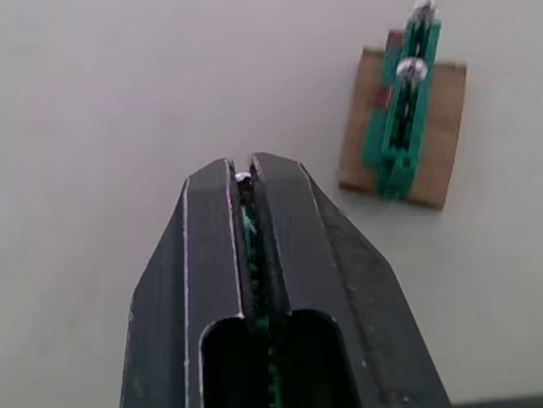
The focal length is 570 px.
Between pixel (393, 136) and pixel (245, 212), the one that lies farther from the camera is pixel (393, 136).
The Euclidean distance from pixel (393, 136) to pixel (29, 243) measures 9.0 centimeters.
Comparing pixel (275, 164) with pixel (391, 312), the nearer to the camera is pixel (391, 312).
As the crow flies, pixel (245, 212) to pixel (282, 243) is 1.1 centimeters.
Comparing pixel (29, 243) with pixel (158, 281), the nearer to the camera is pixel (158, 281).
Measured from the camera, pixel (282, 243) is 7.1 centimeters away.
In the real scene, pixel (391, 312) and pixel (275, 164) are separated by 3.2 centimeters, point to point.
